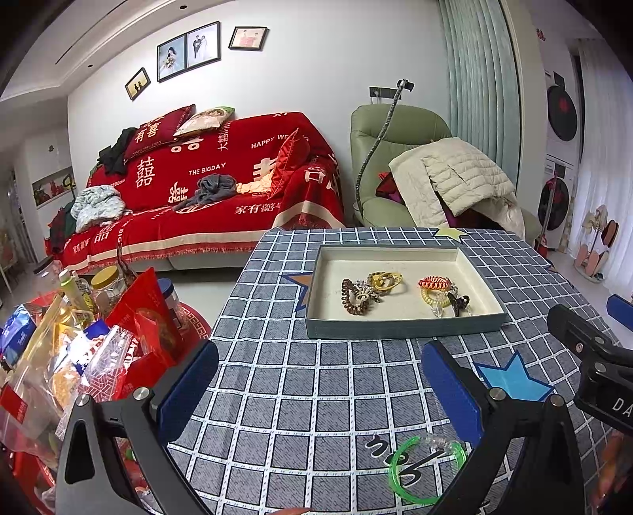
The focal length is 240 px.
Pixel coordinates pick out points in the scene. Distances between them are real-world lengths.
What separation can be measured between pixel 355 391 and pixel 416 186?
2.741 ft

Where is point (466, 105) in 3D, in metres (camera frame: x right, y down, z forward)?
(1.066, -1.198, 1.223)

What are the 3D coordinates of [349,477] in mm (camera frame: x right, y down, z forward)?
(27, 185, 161)

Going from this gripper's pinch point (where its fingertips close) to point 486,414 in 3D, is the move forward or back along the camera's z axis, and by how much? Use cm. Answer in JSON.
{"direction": "back", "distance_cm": 7.6}

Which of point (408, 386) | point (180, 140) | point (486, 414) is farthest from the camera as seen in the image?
point (180, 140)

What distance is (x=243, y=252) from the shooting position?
1.212m

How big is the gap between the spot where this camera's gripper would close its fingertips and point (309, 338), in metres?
0.194

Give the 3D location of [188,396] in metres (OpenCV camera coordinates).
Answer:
(-0.049, 0.047, 0.074)

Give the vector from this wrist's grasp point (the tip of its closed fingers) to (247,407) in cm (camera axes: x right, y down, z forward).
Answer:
(-7.8, 11.4, 10.0)

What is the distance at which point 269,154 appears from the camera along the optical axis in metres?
1.523

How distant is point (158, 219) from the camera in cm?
121.8

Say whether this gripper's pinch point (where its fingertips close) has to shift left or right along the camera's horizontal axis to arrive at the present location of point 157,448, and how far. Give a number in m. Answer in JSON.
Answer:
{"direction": "left", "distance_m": 0.042}

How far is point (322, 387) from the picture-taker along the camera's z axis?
0.830 ft

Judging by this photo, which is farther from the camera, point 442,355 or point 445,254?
point 445,254

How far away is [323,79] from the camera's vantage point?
4.823 feet

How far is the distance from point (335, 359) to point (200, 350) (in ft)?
0.721

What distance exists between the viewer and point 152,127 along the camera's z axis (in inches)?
54.73

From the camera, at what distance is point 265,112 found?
5.274 ft

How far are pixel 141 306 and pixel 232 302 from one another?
10.32 inches

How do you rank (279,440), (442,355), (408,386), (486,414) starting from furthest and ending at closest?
(408,386) → (279,440) → (442,355) → (486,414)

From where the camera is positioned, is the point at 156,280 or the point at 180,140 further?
the point at 180,140

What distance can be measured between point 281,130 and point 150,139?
3.645 ft

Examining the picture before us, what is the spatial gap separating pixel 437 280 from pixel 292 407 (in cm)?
30.8

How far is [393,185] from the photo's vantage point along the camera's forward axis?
1076 mm

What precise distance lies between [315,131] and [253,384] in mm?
1726

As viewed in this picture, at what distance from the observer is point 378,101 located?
5.076ft

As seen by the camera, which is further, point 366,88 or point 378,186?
point 366,88
